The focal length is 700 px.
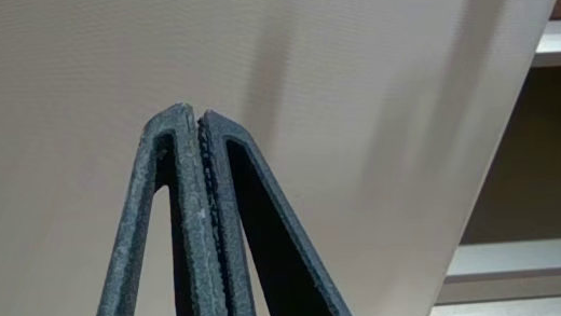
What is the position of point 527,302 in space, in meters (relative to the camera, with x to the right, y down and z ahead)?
(0.329, 0.199, 1.048)

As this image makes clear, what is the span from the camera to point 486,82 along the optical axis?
641mm

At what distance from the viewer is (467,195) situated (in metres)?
0.735

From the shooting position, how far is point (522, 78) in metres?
0.648

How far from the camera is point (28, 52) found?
499 millimetres

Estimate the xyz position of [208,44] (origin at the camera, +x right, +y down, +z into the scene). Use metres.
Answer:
(-0.057, -0.087, 0.539)

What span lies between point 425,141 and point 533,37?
0.122 m

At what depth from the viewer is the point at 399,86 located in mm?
618

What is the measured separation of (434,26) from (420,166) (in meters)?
0.153

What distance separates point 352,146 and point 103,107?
22.8cm

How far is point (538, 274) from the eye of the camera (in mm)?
1031

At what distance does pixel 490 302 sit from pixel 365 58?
1.877ft

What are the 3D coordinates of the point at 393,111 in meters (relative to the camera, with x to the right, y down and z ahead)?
(0.092, -0.040, 0.635)

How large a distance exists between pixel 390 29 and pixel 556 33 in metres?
0.291

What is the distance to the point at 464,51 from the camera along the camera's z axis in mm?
611

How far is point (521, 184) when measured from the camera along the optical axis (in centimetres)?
114.3

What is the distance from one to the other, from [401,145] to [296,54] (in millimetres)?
152

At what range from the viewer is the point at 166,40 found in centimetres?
52.5
